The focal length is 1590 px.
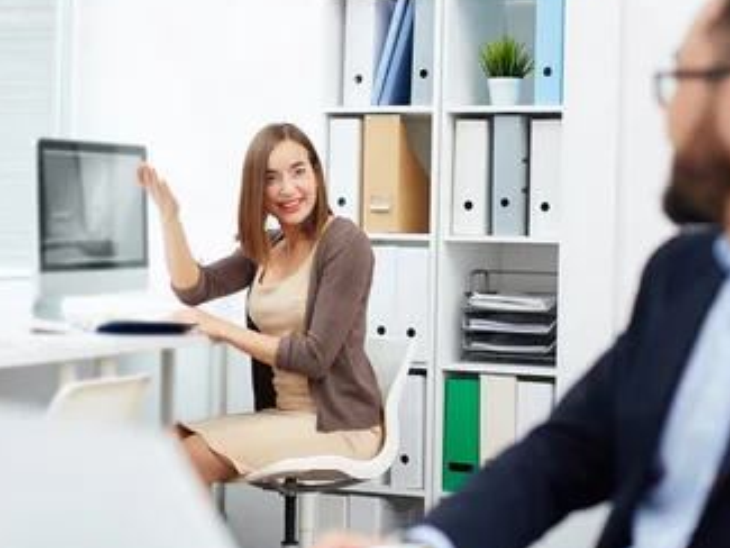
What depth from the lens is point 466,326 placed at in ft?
15.3

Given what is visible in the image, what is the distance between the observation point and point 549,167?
14.9 ft

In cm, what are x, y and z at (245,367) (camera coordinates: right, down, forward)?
(-37, 29, 496)

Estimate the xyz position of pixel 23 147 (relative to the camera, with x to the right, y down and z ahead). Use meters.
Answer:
(-1.07, -0.40, 5.00)

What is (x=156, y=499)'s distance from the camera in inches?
35.9

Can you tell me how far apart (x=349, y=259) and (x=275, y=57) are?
1307mm

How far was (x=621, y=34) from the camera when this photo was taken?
472 centimetres

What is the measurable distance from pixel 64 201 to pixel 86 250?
0.15m

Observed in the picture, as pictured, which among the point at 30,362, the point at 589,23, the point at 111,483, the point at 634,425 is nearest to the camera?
the point at 111,483

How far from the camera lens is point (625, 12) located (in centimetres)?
472

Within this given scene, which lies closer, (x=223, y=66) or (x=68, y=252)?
(x=68, y=252)

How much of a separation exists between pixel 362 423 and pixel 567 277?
31.9 inches

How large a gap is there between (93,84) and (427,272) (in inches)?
57.5

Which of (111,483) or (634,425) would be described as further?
(634,425)

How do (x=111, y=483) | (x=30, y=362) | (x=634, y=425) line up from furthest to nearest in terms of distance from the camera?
(x=30, y=362) → (x=634, y=425) → (x=111, y=483)

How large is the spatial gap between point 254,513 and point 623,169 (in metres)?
1.55

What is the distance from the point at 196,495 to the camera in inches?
35.4

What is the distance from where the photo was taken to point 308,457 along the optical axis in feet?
13.0

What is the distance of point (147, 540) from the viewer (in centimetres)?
95

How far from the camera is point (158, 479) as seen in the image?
90cm

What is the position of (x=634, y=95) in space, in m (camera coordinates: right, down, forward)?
(0.80, -0.53, 4.72)

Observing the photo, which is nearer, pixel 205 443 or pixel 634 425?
pixel 634 425

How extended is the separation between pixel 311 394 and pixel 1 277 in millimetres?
1217
